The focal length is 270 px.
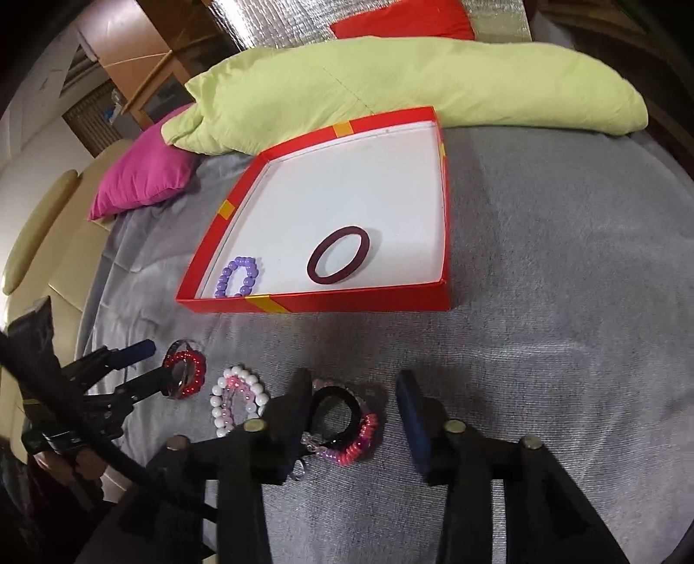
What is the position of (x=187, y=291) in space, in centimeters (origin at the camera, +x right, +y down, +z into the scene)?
(-18.3, -1.6, 25.5)

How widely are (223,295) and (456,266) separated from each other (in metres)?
0.214

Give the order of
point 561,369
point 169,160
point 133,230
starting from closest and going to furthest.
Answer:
1. point 561,369
2. point 169,160
3. point 133,230

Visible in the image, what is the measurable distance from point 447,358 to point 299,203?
8.66 inches

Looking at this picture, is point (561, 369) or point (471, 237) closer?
point (561, 369)

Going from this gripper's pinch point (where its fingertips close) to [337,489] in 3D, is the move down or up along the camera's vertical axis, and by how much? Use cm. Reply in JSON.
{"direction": "down", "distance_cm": 7.1}

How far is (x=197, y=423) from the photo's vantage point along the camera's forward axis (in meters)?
0.188

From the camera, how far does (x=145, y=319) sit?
309 mm

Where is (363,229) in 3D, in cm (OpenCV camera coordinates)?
(0.9, -6.2, 21.1)

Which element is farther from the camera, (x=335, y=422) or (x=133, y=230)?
(x=133, y=230)

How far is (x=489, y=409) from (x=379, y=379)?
0.218ft

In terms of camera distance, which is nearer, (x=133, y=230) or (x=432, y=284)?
(x=432, y=284)

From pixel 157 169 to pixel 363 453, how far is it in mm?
678

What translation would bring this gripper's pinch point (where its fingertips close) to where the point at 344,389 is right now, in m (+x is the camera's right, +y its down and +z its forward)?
(-0.006, 0.013, 0.025)

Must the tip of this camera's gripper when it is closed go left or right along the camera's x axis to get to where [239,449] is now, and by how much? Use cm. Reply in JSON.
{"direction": "left", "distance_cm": 3.5}

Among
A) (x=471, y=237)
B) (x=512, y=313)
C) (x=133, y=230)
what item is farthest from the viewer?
(x=133, y=230)

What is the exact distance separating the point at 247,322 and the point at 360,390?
0.120 metres

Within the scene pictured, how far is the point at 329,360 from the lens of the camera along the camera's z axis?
171mm

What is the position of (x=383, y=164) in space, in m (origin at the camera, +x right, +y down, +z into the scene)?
(0.033, -0.150, 0.253)

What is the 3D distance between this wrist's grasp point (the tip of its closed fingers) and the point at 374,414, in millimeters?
29

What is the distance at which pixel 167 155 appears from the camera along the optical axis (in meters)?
0.428

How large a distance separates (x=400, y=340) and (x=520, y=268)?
3.73 inches

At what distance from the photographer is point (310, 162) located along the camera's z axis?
1.031 ft

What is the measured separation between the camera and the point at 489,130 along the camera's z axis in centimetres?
23.7

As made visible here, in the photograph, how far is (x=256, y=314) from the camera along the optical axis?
21.8 centimetres

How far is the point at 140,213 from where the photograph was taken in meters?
0.515

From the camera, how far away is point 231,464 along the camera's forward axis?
0.059 meters
